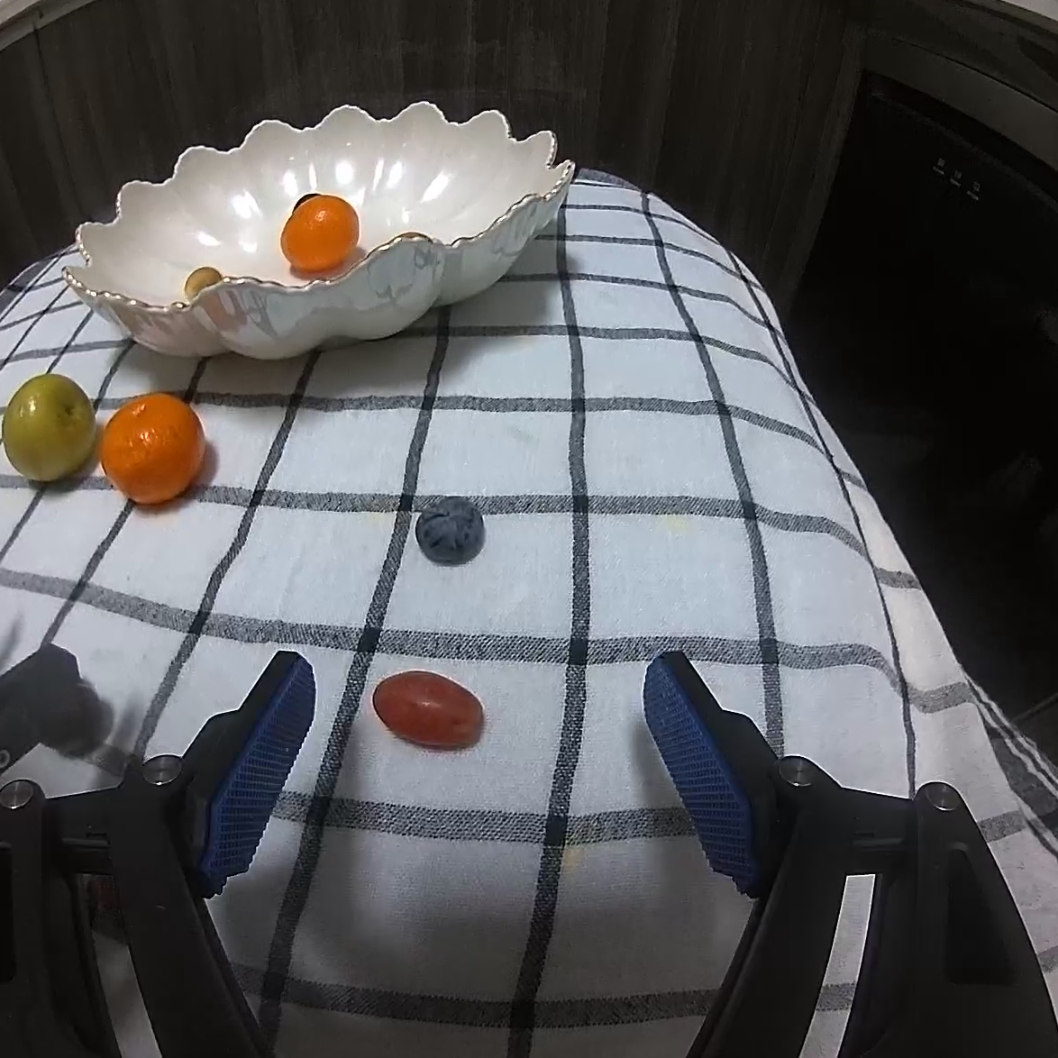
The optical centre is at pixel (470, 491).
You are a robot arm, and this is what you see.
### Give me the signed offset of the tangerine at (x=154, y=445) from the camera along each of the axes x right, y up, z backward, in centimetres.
[-12.0, 2.3, -17.9]

